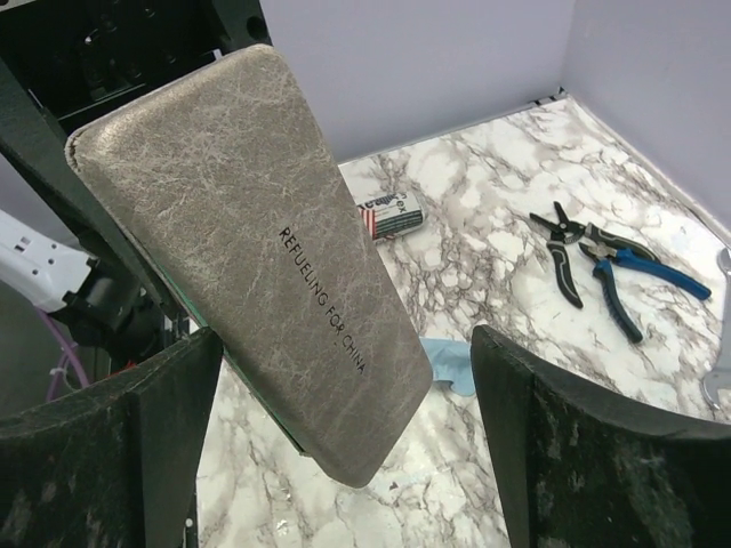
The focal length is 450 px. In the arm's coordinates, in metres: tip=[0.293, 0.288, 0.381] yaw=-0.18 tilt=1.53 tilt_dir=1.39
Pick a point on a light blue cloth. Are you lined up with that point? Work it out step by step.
Light blue cloth: at (448, 354)
Going straight down, the gripper lands at: (363, 373)
Gap right in the image ≈ 0.055 m
Gap up in the image ≈ 0.169 m
Image right, in the arm's axes = (cos(yaw), sin(yaw)) = (cos(-0.18), sin(-0.18)) = (0.984, -0.179)
Image up, in the arm's axes = (-sin(yaw), cos(yaw)) = (0.179, 0.984)
Move = gap right × image right + gap up × image up = 0.055 × (0.984, -0.179) + 0.169 × (0.179, 0.984) = (0.084, 0.156) m
Target = tip + move = (0.293, 0.288) + (0.084, 0.156) = (0.377, 0.444) m
Distance to move = √(0.084² + 0.156²) = 0.177 m
Lined up (within 0.02 m)? 0.177 ≥ 0.02, so no
